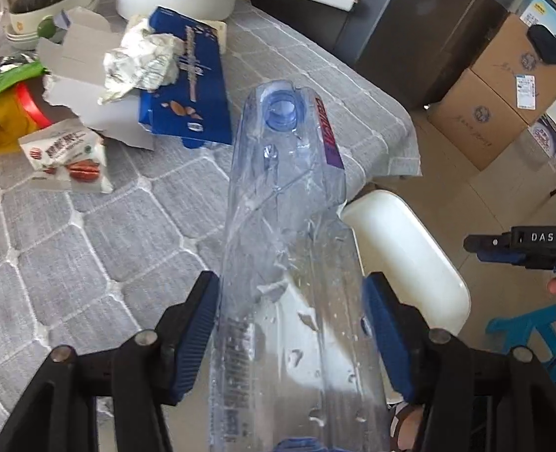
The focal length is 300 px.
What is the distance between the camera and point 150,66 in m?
0.209

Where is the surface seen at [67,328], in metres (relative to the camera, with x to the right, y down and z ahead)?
(-0.147, 0.074, 0.167)

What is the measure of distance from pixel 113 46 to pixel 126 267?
222 mm

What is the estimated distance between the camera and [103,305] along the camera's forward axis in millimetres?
186

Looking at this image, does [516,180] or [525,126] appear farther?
[516,180]

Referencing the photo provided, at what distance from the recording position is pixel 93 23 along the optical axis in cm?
23.5

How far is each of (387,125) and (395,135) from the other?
1.8 centimetres

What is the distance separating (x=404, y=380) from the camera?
2.73 inches

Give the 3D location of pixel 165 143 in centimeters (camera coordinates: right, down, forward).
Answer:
(-11.0, -7.9, 27.4)

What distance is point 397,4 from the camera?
44.5 cm

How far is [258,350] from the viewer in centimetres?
8.8

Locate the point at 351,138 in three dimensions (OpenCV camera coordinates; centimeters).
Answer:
(9.0, -10.7, 35.4)

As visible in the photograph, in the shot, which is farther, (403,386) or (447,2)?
(447,2)

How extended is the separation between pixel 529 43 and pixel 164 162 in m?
1.121

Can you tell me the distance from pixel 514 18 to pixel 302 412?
3.822 ft

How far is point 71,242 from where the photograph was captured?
0.199 m

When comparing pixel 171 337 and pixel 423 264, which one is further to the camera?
pixel 423 264

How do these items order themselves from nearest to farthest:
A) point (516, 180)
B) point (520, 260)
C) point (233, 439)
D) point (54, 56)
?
1. point (233, 439)
2. point (54, 56)
3. point (520, 260)
4. point (516, 180)

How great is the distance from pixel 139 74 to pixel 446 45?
2.982ft

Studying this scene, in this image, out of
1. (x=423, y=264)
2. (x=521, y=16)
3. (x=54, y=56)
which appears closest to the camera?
(x=54, y=56)

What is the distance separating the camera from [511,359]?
5.9 centimetres

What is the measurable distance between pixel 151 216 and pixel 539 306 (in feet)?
3.981

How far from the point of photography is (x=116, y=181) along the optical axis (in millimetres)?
239
